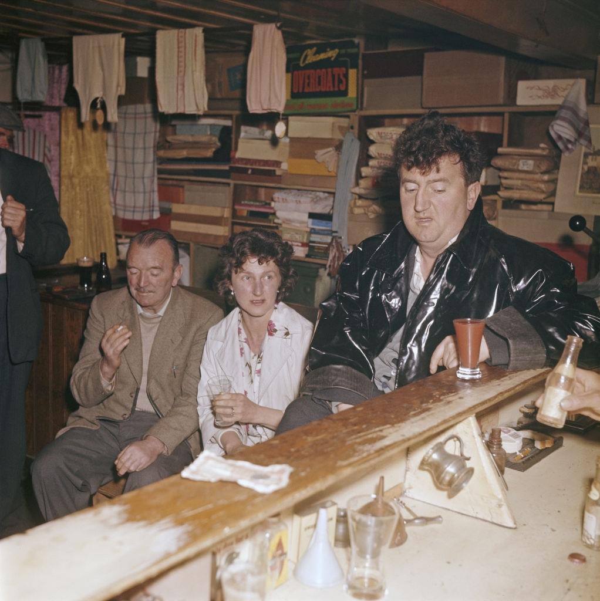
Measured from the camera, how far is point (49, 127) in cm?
715

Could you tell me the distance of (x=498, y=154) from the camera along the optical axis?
4926 mm

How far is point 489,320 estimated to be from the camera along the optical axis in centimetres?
211

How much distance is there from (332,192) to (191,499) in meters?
4.97

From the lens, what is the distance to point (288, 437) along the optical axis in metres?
1.42

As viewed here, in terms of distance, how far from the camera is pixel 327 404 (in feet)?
7.16

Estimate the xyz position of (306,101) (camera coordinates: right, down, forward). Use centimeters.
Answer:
(5, -168, 579)

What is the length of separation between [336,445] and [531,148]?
3.87m

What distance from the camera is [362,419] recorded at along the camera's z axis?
5.05 feet

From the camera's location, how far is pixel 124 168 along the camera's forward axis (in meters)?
7.27

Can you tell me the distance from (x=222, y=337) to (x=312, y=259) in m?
2.99

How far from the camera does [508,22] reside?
11.3 feet

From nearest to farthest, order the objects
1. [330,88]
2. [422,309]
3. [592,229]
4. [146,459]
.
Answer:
[422,309], [146,459], [592,229], [330,88]

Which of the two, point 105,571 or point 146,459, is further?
point 146,459

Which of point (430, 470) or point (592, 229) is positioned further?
point (592, 229)

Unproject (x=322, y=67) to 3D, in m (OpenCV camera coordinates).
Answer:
(0.19, -1.91, 5.64)

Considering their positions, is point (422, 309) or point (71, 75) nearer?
point (422, 309)

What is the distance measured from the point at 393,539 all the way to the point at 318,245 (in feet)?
14.3

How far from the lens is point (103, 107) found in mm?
7324

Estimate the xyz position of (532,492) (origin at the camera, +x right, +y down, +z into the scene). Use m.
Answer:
(0.68, 0.57, 2.03)

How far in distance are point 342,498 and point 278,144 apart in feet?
15.7

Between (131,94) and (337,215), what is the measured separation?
2.83 meters

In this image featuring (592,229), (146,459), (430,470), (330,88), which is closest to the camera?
(430,470)
